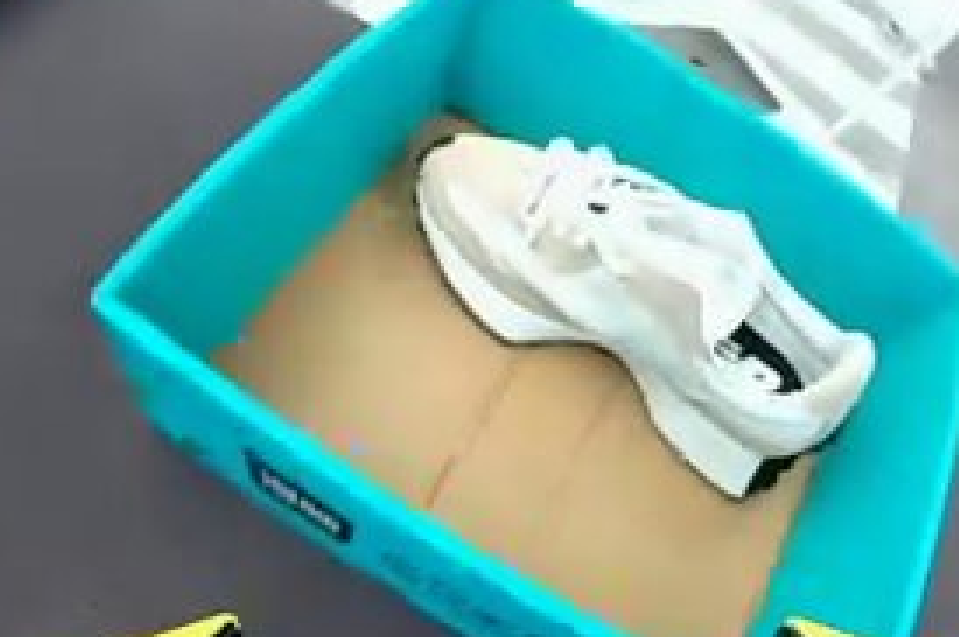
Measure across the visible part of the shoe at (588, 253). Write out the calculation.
True size: about 27.5 cm
Endpoints: (435, 147), (838, 426)
Size in the image = sqrt((838 - 435)^2 + (426 - 147)^2) = 490 px
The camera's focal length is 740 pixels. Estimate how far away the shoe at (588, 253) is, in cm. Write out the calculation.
Distance from the camera = focal length * true size / size in the image = 740 * 27.5 / 490 = 41.5 cm
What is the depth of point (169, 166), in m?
0.439
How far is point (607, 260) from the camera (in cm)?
36.5
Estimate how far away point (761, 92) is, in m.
1.202
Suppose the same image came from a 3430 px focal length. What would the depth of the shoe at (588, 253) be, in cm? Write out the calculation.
Distance from the camera = focal length * true size / size in the image = 3430 * 27.5 / 490 = 192.5 cm
